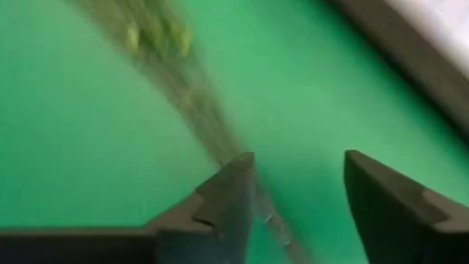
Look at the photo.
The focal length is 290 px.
Question: How much left-right adjustment before the fingers are lined up with the blurred stem at [215, 128]?
1: left: 3.3 centimeters
2: right: 3.3 centimeters
Answer: 1

Question: Guess how far the blurred stem at [215, 128] is from the lens.
1: 27.3 centimeters
2: 13.0 centimeters
3: 57.0 centimeters
Answer: 2

Question: Up or down from the gripper's aim in the wrist cam: how far to the blurred stem at [215, 128] in cm?
Answer: Up: 0.5 centimeters

